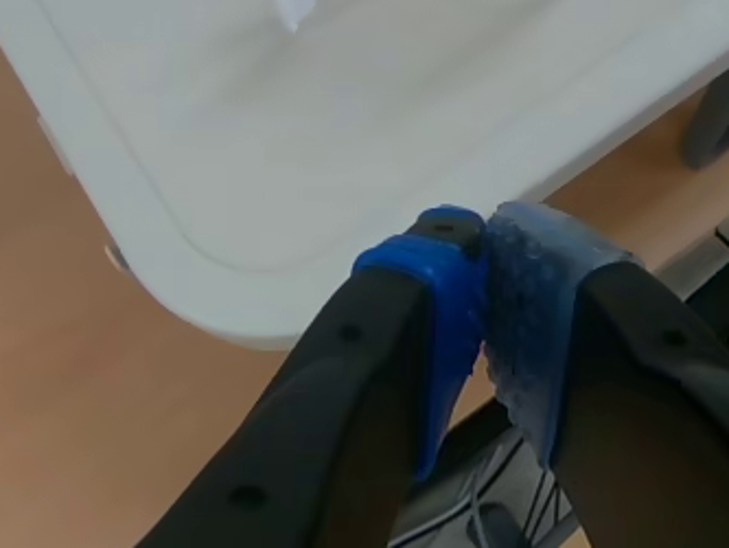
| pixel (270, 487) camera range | 7.2cm |
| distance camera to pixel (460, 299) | 11.8cm |
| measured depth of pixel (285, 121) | 30.2cm |
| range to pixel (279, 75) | 30.6cm |
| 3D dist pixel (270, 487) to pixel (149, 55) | 26.8cm |
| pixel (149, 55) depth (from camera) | 31.2cm |
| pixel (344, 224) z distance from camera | 29.1cm |
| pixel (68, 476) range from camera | 52.1cm |
